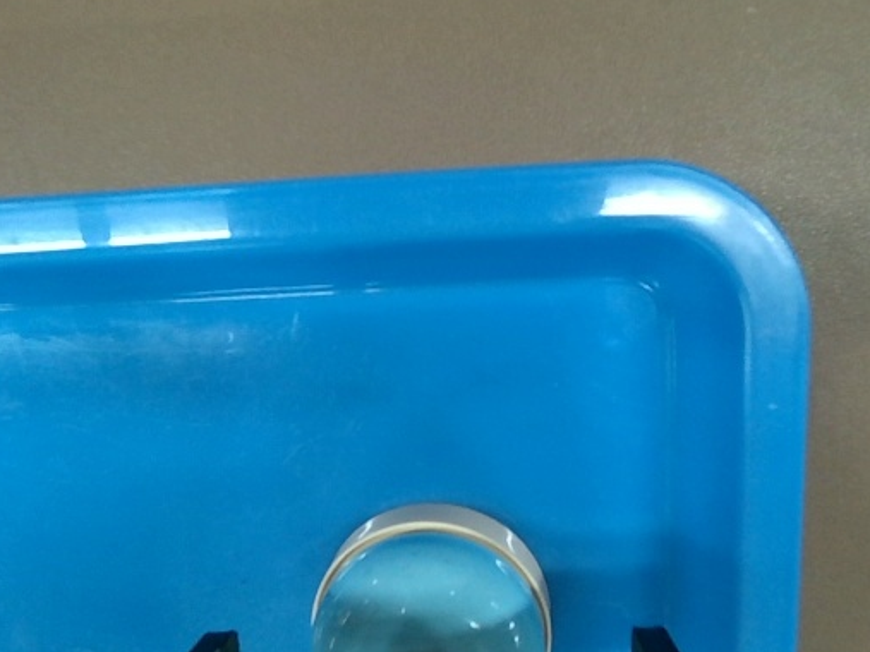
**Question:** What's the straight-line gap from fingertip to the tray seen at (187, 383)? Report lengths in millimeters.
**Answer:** The fingertips are 94 mm from the tray seen at (187, 383).

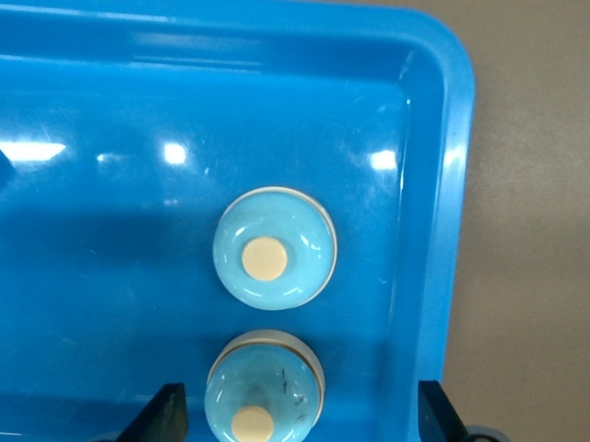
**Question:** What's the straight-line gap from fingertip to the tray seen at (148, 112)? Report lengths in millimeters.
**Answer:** The fingertips are 163 mm from the tray seen at (148, 112).

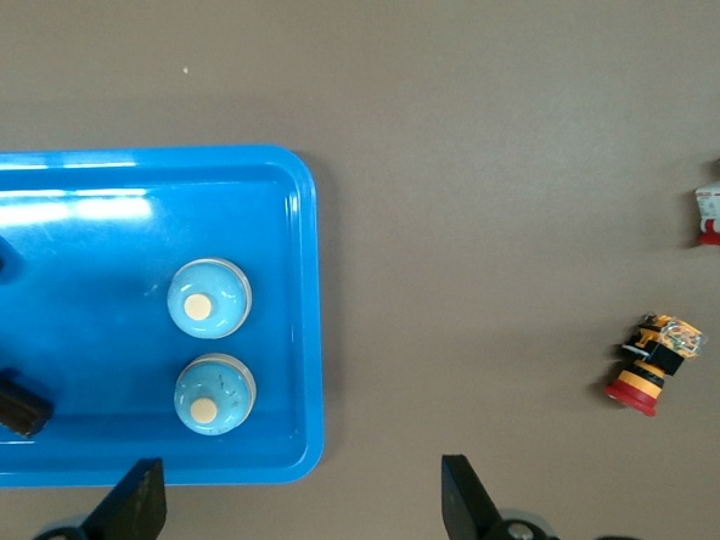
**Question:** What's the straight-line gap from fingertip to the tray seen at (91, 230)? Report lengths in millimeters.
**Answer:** The fingertips are 301 mm from the tray seen at (91, 230).

